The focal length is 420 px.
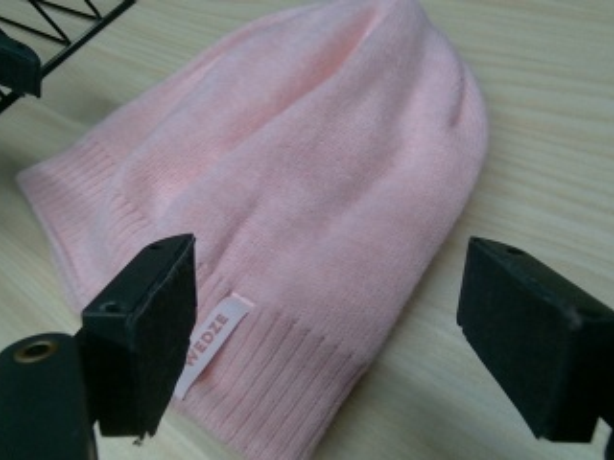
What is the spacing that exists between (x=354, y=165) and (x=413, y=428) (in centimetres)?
9.5

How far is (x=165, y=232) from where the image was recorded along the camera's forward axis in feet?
0.501

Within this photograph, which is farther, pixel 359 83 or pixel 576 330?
pixel 359 83

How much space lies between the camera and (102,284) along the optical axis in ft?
0.523

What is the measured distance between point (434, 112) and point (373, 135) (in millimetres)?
27

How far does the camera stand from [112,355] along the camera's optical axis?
0.208 ft

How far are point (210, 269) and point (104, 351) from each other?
8.6 cm

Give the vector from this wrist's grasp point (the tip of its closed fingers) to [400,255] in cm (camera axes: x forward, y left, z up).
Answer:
(3.3, -2.9, 0.0)

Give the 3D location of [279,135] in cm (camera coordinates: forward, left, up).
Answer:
(16.2, 1.1, 3.7)

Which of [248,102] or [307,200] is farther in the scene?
[248,102]

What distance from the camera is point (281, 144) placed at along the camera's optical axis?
0.161 meters

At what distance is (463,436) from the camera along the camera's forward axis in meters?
0.134

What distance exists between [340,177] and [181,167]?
67mm

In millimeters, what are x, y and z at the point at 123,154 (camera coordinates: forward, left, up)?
(207, 93, 39)

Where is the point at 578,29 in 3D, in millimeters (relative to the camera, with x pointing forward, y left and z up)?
(215, -136, 101)

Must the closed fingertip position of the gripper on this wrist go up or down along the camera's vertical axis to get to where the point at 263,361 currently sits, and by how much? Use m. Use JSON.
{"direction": "down", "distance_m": 0.034}

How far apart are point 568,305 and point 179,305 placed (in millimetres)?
70

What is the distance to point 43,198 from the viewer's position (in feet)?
0.644

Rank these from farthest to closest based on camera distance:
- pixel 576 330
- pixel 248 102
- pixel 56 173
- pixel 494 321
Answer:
pixel 56 173, pixel 248 102, pixel 494 321, pixel 576 330

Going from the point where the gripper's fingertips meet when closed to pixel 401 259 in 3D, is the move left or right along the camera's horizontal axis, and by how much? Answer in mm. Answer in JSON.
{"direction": "right", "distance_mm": 29}

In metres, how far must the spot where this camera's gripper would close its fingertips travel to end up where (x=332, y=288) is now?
0.032

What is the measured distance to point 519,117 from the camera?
0.194 metres

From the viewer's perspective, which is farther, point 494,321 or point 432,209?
point 432,209

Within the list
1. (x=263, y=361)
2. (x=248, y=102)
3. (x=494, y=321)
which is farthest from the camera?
(x=248, y=102)

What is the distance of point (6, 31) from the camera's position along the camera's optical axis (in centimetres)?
33.4

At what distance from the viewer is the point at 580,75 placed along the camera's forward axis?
0.200 m

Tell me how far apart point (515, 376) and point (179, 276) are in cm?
6.8
